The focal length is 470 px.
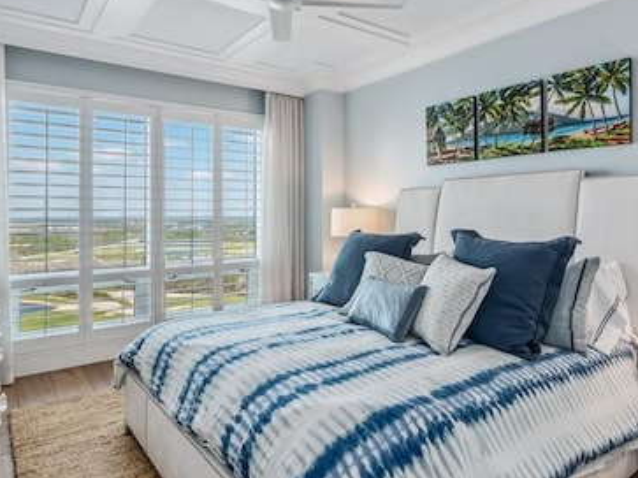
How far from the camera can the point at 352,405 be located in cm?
151

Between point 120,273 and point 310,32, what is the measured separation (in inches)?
101

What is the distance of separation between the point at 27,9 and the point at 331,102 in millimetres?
2561

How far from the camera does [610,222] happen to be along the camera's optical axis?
8.17 feet

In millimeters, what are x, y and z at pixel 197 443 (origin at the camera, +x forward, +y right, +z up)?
(1944, -463, -797)

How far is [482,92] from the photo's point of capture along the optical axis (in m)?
3.35

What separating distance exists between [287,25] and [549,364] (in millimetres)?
2121

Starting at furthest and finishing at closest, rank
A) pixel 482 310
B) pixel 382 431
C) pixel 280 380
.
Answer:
pixel 482 310 > pixel 280 380 > pixel 382 431

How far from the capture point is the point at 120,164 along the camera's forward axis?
4207mm

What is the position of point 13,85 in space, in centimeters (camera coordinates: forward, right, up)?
(379, -230, 118)

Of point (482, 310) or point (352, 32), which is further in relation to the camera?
point (352, 32)

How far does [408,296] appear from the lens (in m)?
2.29

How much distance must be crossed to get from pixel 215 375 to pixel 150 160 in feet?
9.54

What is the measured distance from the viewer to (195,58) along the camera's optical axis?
13.7ft

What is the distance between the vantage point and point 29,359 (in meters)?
3.96

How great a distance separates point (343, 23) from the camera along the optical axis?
337 cm

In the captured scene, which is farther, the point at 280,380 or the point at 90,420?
the point at 90,420

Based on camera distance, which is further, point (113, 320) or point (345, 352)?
point (113, 320)

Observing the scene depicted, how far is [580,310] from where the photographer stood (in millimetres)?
2145

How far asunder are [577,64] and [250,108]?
10.0ft

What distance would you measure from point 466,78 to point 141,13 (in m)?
2.35

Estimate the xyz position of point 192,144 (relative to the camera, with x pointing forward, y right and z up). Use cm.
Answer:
(452, -116, 89)

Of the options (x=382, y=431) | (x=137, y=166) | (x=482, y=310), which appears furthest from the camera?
(x=137, y=166)
